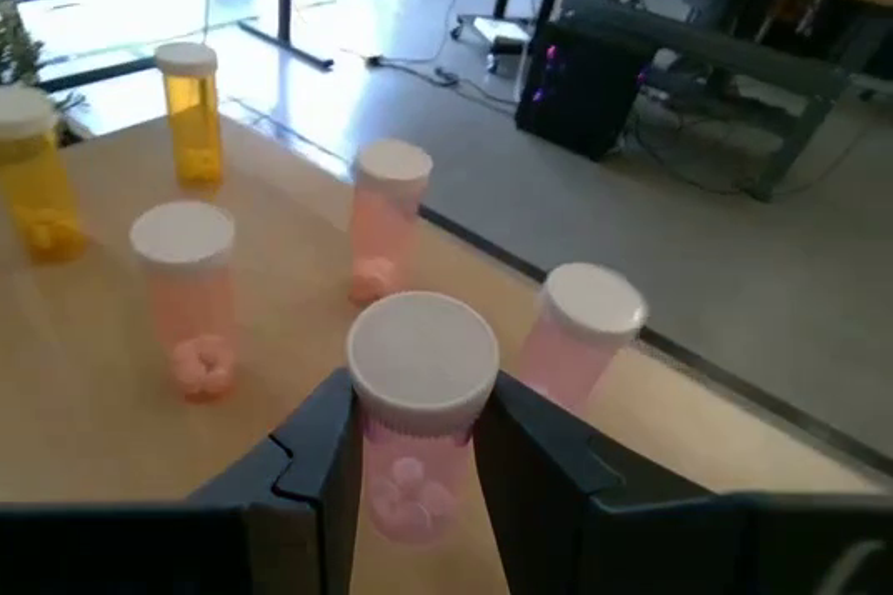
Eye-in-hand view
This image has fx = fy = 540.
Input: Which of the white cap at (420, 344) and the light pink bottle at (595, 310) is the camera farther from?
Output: It's the light pink bottle.
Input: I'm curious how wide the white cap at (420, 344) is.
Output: That'd be about 25 mm.
